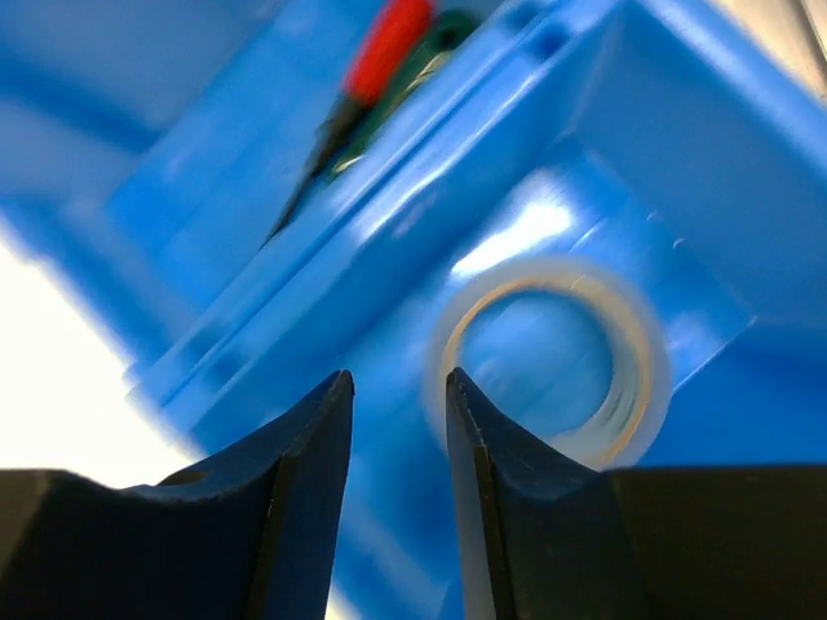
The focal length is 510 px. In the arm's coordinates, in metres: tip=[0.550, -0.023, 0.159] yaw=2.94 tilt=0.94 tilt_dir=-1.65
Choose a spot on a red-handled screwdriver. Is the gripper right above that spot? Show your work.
Red-handled screwdriver: pixel (403, 22)
Where the gripper would land: (443, 363)
Error right in the picture ≈ -0.014 m
Error up in the picture ≈ 0.167 m
Picture right, in the arm's axes = (cos(yaw), sin(yaw)) = (cos(2.94), sin(2.94)) = (-0.980, 0.200)
Picture up, in the arm's axes = (-sin(yaw), cos(yaw)) = (-0.200, -0.980)
Move = error right × picture right + error up × picture up = -0.014 × (-0.980, 0.200) + 0.167 × (-0.200, -0.980) = (-0.020, -0.166) m
Goal = tip + move = (0.550, -0.023) + (-0.020, -0.166) = (0.530, -0.189) m
Length of the move = √((-0.020)² + (-0.166)²) = 0.167 m
Lined up (within 0.02 m)? 0.167 ≥ 0.02, so no
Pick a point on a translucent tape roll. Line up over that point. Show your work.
Translucent tape roll: pixel (622, 429)
Where the gripper would land: (443, 363)
Error right in the picture ≈ 0.082 m
Error up in the picture ≈ -0.029 m
Picture right, in the arm's axes = (cos(yaw), sin(yaw)) = (cos(2.94), sin(2.94)) = (-0.980, 0.200)
Picture up, in the arm's axes = (-sin(yaw), cos(yaw)) = (-0.200, -0.980)
Move = error right × picture right + error up × picture up = 0.082 × (-0.980, 0.200) + (-0.029) × (-0.200, -0.980) = (-0.075, 0.045) m
Goal = tip + move = (0.550, -0.023) + (-0.075, 0.045) = (0.475, 0.022) m
Length of the move = √((-0.075)² + 0.045²) = 0.087 m
Lined up to begin with (within 0.02 m)? 0.087 ≥ 0.02, so no
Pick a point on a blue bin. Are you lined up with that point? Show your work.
Blue bin: pixel (622, 136)
Where the gripper would land: (443, 363)
Error right in the picture ≈ 0.083 m
Error up in the picture ≈ 0.099 m
Picture right, in the arm's axes = (cos(yaw), sin(yaw)) = (cos(2.94), sin(2.94)) = (-0.980, 0.200)
Picture up, in the arm's axes = (-sin(yaw), cos(yaw)) = (-0.200, -0.980)
Move = error right × picture right + error up × picture up = 0.083 × (-0.980, 0.200) + 0.099 × (-0.200, -0.980) = (-0.101, -0.080) m
Goal = tip + move = (0.550, -0.023) + (-0.101, -0.080) = (0.449, -0.103) m
Length of the move = √((-0.101)² + (-0.080)²) = 0.129 m
Lined up (within 0.02 m)? 0.129 ≥ 0.02, so no
